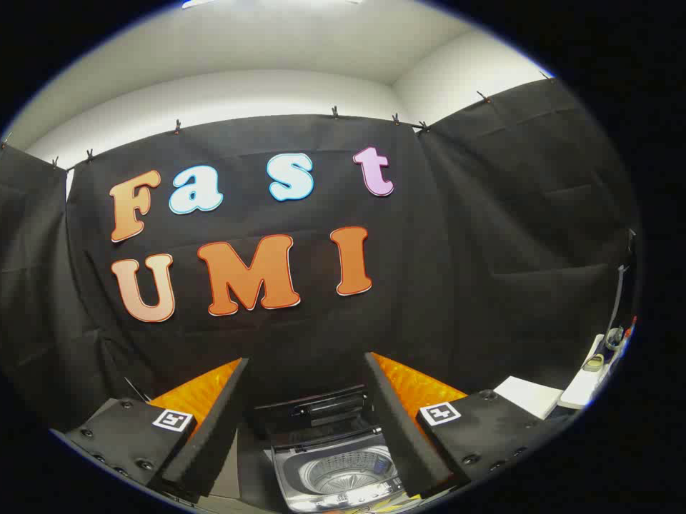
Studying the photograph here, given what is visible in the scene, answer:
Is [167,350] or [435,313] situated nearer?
[167,350]

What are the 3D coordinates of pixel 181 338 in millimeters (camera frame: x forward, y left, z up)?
(782, 692, -411)

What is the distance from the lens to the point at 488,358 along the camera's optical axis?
992 millimetres

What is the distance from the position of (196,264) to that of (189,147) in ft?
2.216

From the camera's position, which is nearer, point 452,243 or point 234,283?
point 234,283

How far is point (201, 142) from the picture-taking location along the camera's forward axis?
0.858 m

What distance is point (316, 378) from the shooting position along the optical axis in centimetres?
94.4

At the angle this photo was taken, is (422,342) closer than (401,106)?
Yes

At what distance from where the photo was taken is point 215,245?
0.853 meters

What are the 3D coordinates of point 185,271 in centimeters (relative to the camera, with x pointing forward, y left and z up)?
(80.5, 64.3, -6.4)

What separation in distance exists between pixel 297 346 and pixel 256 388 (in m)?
0.322

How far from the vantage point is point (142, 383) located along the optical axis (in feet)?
2.254

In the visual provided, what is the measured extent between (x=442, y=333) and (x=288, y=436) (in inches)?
39.80

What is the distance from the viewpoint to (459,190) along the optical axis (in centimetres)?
115.6

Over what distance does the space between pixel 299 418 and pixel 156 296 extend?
81.9 cm

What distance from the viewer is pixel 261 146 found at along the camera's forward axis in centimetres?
95.2

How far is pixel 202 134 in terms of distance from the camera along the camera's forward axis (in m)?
0.860
